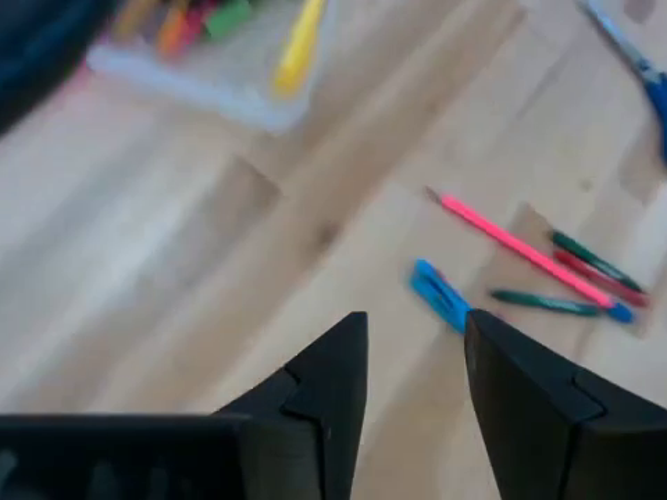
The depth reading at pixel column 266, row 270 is 27.5 centimeters.
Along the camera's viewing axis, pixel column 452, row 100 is 32.6 centimeters out.
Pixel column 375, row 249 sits 29.1 centimeters from the camera.
